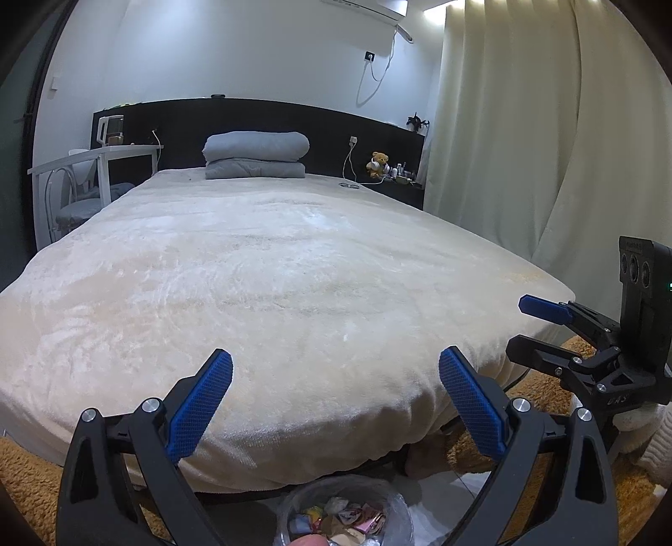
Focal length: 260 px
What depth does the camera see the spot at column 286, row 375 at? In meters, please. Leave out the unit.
0.237
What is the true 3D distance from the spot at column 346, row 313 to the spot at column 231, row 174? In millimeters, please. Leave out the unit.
1375
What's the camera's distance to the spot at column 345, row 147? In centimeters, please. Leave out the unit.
201.5
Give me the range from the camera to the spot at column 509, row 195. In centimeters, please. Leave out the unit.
128.2
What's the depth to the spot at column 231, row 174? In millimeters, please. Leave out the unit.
1354
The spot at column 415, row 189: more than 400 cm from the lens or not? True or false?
False
